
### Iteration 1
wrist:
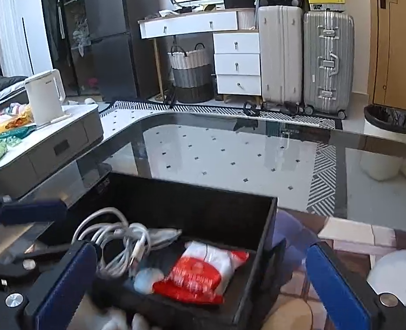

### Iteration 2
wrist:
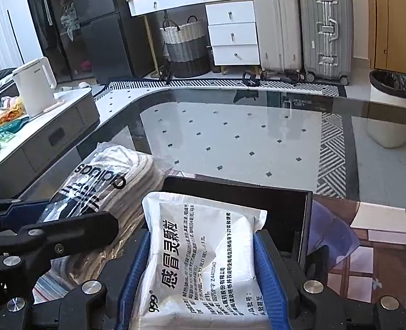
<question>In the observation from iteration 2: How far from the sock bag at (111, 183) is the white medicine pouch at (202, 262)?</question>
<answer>3 in</answer>
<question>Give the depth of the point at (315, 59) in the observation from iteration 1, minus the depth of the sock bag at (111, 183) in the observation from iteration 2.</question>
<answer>55 in</answer>
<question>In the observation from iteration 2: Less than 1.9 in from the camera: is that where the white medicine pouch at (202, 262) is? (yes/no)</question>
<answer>No</answer>
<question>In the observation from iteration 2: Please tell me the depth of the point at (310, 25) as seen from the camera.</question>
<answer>56 in</answer>
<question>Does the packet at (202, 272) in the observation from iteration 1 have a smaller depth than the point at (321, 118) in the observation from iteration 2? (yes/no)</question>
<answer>Yes</answer>
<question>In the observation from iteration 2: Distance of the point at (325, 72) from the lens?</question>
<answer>61 in</answer>
